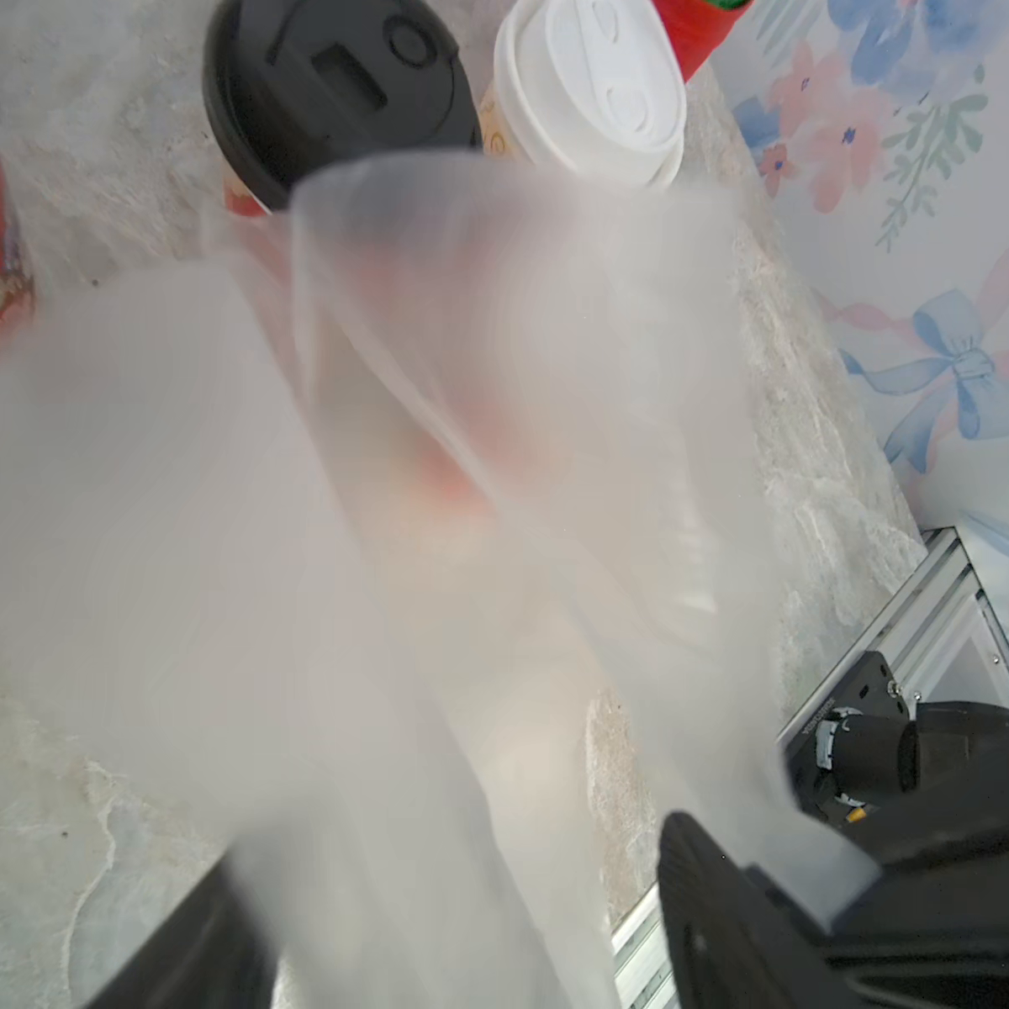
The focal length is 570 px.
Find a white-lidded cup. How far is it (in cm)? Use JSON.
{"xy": [583, 107], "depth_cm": 21.0}
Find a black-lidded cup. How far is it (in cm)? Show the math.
Position in the image: (330, 78)
Endpoints: (208, 115), (459, 60)
Apparent span = √((459 − 208)² + (115 − 60)²) = 257 px
Real span ≈ 8.1 cm
Distance = focal length × real span ÷ apparent span = 570 × 8.1 ÷ 257 = 18.0 cm
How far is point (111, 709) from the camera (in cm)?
26.3
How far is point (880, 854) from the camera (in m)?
0.082
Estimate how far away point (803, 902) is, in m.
0.083
